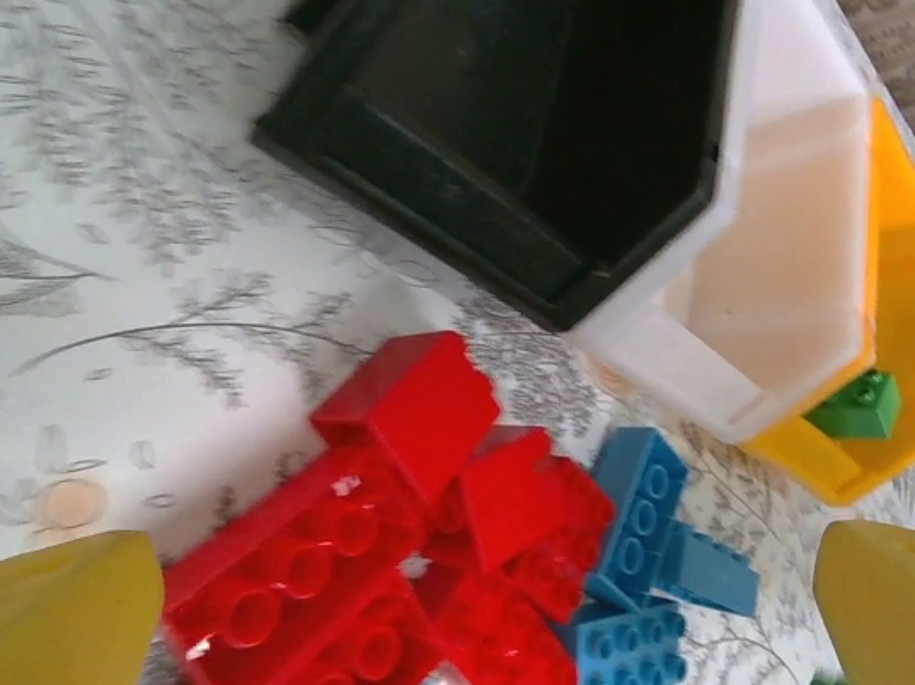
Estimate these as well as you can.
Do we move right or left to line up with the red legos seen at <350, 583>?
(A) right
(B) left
(B)

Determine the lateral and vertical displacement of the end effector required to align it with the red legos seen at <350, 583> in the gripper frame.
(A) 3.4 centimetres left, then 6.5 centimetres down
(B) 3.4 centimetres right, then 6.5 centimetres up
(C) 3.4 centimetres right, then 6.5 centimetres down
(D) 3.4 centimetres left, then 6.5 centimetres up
(A)

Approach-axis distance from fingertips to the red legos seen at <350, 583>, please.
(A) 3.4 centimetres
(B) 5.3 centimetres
(B)

